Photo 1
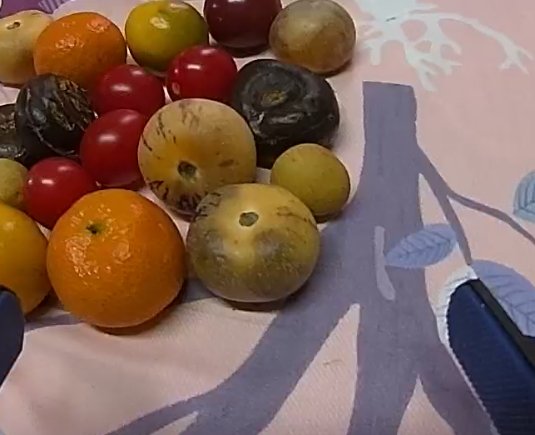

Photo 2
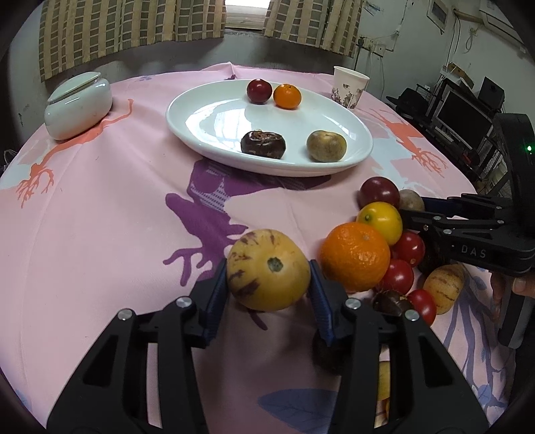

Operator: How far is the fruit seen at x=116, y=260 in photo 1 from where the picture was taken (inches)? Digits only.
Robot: 5.8
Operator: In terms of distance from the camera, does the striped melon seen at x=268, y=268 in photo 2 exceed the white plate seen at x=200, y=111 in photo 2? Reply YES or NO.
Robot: NO.
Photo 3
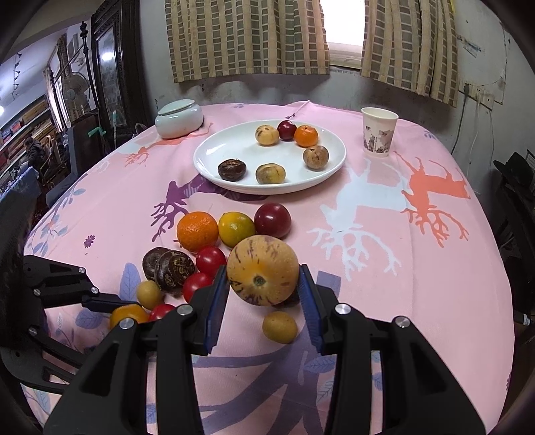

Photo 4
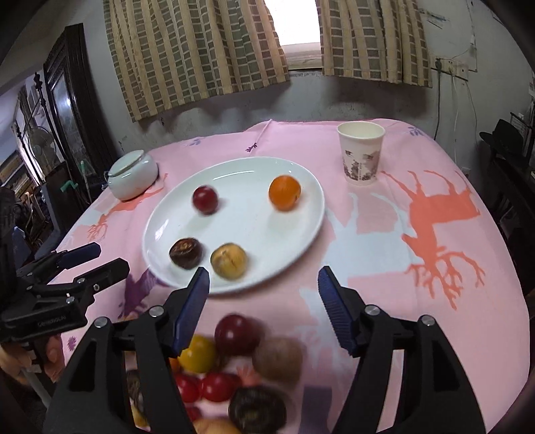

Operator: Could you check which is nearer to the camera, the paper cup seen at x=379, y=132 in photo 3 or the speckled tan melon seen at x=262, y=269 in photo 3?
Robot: speckled tan melon
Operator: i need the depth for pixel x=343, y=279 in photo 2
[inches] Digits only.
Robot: 4.3
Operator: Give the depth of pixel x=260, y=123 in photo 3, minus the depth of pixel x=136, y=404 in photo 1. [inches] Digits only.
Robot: 10.5
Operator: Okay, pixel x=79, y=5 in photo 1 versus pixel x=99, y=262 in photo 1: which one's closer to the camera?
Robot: pixel x=99, y=262 in photo 1
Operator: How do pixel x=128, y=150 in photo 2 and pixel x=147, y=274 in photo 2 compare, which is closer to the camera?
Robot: pixel x=147, y=274 in photo 2
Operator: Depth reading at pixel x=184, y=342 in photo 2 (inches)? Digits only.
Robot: 2.2
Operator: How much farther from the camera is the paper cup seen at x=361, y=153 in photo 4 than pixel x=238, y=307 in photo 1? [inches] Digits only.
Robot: 3.2
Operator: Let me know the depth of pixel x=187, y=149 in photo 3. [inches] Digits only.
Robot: 16.0
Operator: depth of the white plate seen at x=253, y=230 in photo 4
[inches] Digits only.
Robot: 10.5
